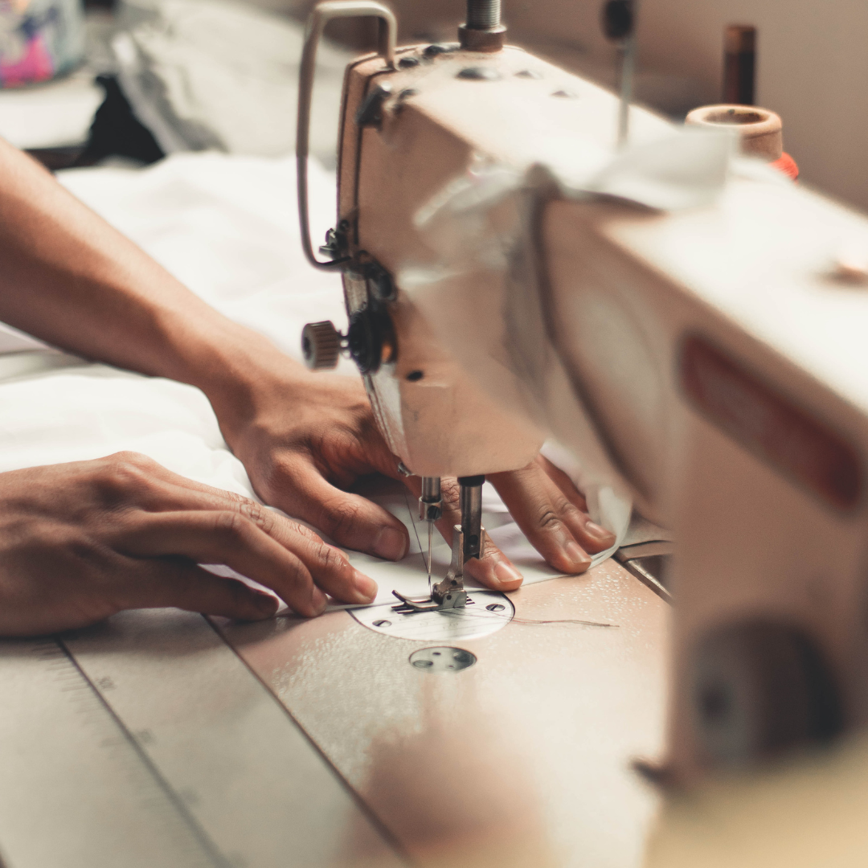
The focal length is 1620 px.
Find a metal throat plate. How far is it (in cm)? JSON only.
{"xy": [442, 620], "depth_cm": 54.6}
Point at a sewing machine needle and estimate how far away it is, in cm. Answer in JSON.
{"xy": [430, 556], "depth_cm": 56.6}
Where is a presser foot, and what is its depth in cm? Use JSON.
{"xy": [446, 586], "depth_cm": 55.2}
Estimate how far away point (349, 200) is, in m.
0.521
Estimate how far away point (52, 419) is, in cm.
61.6
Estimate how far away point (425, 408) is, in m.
0.506
